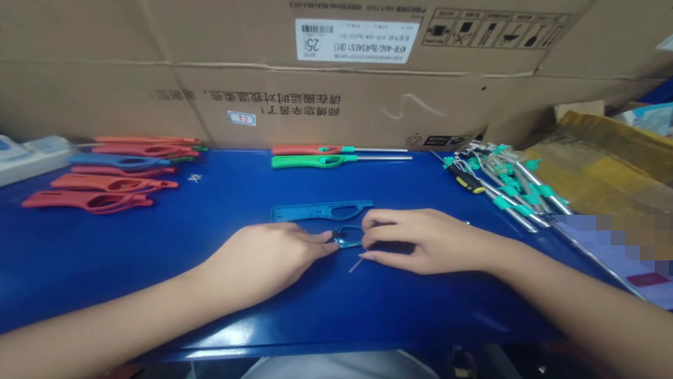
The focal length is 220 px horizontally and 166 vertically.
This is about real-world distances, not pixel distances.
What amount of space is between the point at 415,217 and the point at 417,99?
0.266m

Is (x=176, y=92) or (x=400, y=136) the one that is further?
(x=400, y=136)

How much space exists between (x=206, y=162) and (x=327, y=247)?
1.012ft

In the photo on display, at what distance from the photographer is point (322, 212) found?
0.312m

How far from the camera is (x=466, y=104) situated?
0.380 meters

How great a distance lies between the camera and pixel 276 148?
15.91 inches

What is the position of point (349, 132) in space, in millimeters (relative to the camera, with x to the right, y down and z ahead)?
(23, -137, 411)

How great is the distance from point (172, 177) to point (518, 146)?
68.6cm

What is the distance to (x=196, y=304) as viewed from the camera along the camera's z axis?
0.501 feet

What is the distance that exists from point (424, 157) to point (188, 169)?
437mm

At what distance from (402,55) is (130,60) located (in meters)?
0.360

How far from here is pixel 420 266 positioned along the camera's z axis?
221mm

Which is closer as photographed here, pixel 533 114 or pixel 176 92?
pixel 176 92

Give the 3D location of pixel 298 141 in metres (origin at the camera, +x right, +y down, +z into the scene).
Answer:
(-0.073, -0.118, 0.414)

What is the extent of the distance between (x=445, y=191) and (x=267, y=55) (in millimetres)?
366

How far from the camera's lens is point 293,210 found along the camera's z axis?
0.309m

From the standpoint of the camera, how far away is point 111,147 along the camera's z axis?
1.108 ft

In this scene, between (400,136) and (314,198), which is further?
(400,136)

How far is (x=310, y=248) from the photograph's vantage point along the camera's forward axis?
188 millimetres

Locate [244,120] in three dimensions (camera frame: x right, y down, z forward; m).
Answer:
(-0.157, -0.155, 0.369)

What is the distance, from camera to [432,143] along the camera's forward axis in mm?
453
